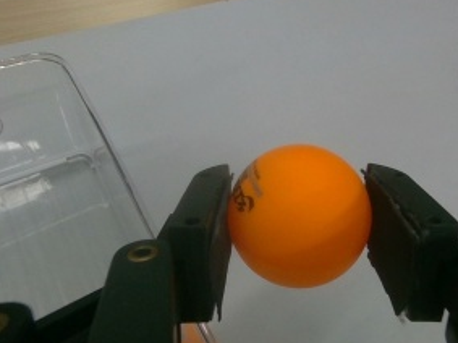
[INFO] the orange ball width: 32 mm
